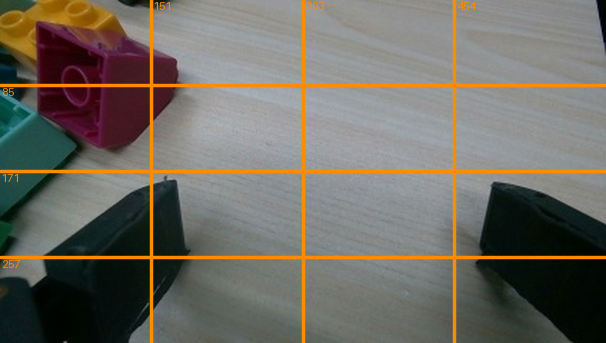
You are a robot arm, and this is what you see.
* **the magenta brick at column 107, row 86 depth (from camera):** 0.096 m.
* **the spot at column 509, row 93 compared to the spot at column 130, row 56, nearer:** The spot at column 130, row 56.
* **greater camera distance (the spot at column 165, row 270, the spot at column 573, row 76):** The spot at column 573, row 76.
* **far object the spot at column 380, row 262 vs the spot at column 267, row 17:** The spot at column 267, row 17.
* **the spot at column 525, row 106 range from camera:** 0.121 m.
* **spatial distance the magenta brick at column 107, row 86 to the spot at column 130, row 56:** 0.012 m.
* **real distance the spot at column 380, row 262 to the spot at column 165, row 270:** 0.060 m.
